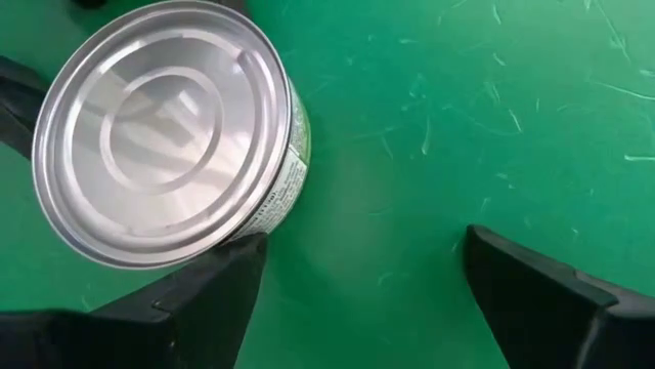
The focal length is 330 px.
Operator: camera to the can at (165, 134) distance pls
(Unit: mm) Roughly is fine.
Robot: 110 mm
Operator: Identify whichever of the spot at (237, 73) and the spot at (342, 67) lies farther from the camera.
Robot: The spot at (342, 67)
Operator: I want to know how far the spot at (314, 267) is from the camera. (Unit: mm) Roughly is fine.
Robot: 115 mm
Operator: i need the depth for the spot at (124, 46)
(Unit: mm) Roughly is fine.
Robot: 115 mm
